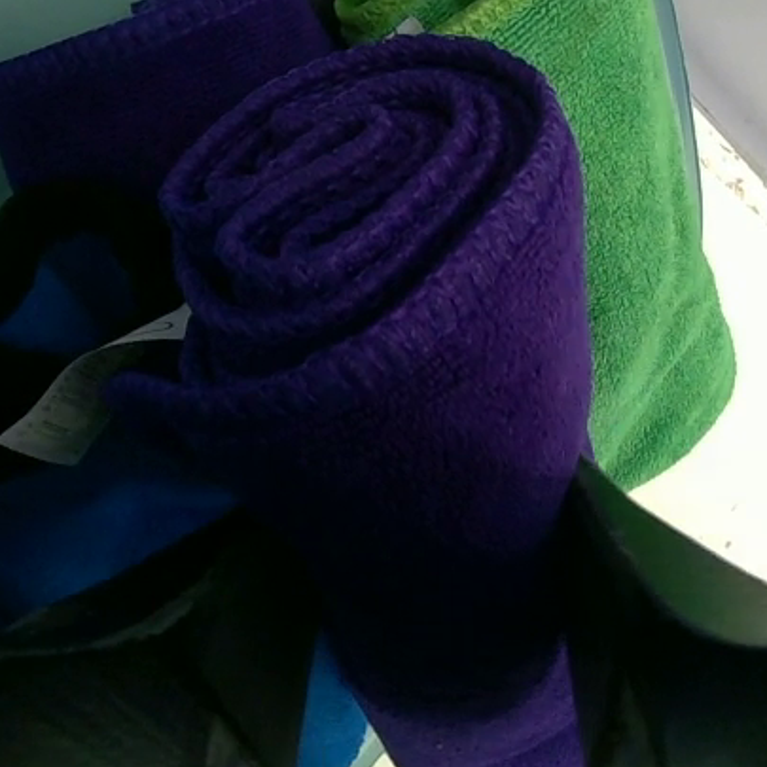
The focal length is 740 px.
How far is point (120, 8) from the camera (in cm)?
19.3
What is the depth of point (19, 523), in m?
0.127
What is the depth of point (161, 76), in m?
0.137
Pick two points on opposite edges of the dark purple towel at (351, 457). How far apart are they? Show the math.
Physical span ≈ 9.8 cm
Endpoints: (351, 52), (351, 677)
Span in pixels = 677 - 52 = 625 px
